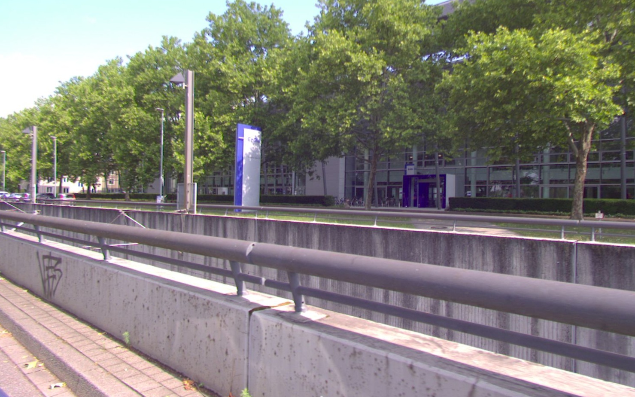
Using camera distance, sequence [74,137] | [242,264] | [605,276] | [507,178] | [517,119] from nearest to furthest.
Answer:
[605,276] < [242,264] < [517,119] < [507,178] < [74,137]

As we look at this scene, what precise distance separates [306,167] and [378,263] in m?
20.3

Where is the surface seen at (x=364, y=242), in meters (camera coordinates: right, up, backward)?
(1.32, -1.18, -11.87)

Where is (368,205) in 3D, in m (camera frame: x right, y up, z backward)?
(5.96, -0.73, -49.66)

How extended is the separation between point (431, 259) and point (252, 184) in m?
19.9

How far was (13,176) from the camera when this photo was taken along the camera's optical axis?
76.4m

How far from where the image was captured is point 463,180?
45.6 metres

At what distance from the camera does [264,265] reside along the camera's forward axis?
14.9m

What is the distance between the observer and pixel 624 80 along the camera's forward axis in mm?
13825

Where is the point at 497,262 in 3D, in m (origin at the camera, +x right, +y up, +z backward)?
(3.96, -1.38, -9.26)

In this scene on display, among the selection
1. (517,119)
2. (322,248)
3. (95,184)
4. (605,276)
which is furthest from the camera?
(95,184)

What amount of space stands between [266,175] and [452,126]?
1275 centimetres

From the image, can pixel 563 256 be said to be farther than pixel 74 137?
No

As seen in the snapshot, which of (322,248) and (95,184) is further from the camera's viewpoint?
(95,184)

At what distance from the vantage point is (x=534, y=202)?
29649 mm

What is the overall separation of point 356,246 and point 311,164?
19460mm

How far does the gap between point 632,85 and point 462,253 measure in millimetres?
10349

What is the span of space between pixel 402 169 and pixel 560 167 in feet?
70.9

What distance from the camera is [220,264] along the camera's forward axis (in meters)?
16.8

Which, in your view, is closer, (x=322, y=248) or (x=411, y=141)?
(x=322, y=248)

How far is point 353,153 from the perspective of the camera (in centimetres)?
2799

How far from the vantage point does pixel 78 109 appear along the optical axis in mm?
56803

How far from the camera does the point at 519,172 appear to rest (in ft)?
158
